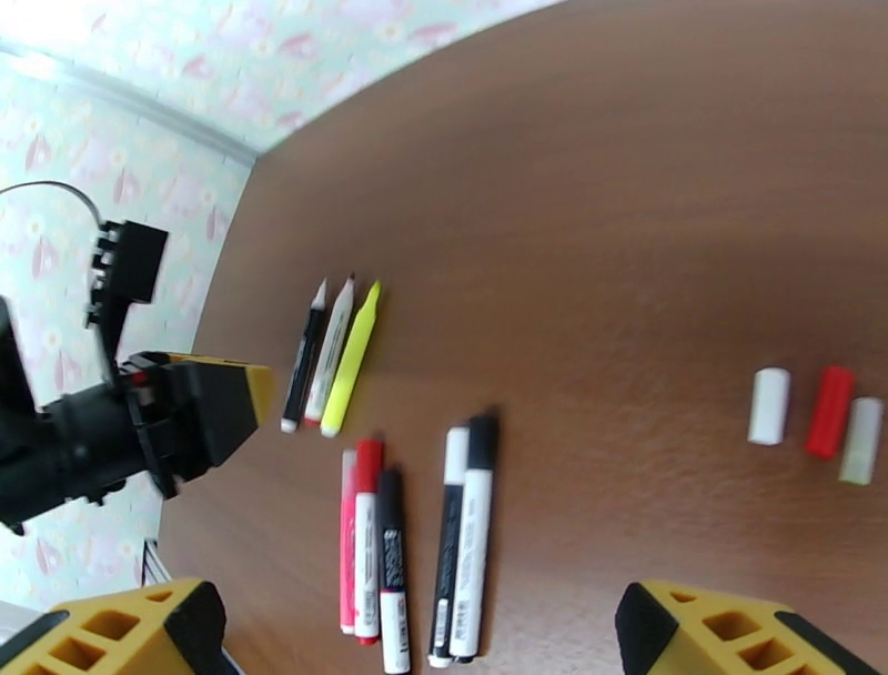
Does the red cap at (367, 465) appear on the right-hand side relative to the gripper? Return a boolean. False
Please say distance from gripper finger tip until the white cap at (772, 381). 16.7 cm.
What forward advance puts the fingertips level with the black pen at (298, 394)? 28.7 cm.
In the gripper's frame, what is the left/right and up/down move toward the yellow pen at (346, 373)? 6.8 cm left; 8.1 cm down.
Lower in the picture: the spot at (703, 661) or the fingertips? The spot at (703, 661).
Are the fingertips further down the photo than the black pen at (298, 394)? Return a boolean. True.
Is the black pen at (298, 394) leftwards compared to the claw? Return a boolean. True
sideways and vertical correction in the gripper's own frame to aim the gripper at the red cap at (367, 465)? 4.7 cm left; 11.7 cm down.
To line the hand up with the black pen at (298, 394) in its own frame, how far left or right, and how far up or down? 12.0 cm left; 11.7 cm down.
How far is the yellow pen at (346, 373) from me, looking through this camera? 35.8 cm.
